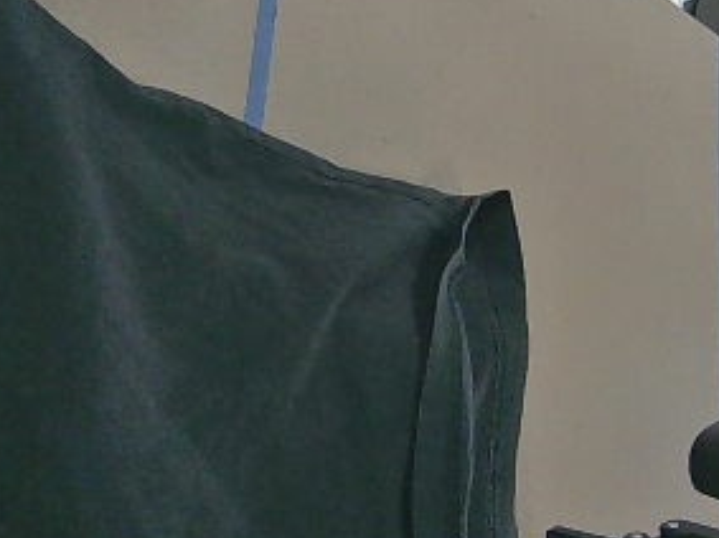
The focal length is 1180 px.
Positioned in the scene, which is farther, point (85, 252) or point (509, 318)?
point (509, 318)

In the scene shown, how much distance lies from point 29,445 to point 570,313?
0.33m

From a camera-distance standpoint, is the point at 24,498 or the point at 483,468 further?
the point at 483,468

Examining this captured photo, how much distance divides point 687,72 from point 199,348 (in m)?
0.46

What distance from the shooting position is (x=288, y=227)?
19.78 inches

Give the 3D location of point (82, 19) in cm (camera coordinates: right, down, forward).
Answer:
(-10.6, -9.6, 45.0)

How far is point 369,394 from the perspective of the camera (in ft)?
1.70

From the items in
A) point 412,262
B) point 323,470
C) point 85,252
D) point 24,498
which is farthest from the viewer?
point 412,262

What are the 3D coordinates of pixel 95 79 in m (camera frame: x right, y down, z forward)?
(-0.099, -0.071, 0.444)

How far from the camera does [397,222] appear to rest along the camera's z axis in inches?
21.49

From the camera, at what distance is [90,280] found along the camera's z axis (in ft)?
1.39

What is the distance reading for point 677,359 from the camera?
71.6 centimetres

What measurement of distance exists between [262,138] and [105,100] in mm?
75

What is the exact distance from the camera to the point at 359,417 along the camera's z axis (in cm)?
51.1

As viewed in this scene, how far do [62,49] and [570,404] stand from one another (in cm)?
33.7

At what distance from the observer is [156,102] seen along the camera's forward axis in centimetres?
46.1

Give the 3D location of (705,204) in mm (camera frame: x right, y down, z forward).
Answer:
(228, -43, 770)

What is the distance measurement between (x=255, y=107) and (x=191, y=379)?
0.404 feet

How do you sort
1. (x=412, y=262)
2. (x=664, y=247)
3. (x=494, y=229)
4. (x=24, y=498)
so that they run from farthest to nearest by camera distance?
1. (x=664, y=247)
2. (x=494, y=229)
3. (x=412, y=262)
4. (x=24, y=498)

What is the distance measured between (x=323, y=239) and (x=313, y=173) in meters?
0.03

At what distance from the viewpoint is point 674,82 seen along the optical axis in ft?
2.52

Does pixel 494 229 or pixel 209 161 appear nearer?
pixel 209 161

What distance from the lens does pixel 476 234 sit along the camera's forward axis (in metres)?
0.58
